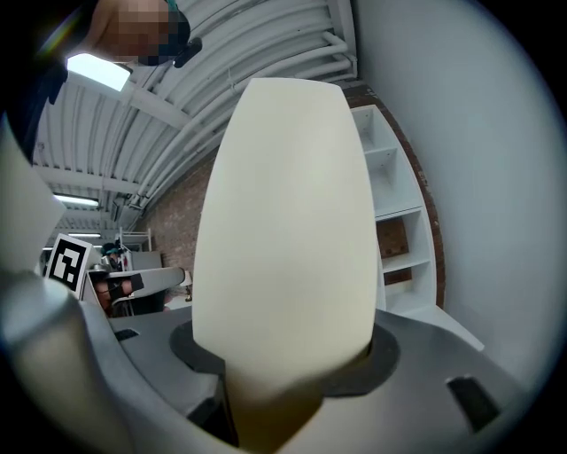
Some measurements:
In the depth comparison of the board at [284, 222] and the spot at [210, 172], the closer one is the board at [284, 222].
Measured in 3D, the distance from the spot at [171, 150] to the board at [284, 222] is 199.3cm.
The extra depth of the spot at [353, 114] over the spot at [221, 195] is 56.6cm.
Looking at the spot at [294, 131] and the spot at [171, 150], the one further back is the spot at [171, 150].
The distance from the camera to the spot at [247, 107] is 7.3cm.
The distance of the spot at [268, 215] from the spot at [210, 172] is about 181.0cm.
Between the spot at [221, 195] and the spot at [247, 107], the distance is 6.8cm.
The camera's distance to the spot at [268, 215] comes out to 6.1cm.
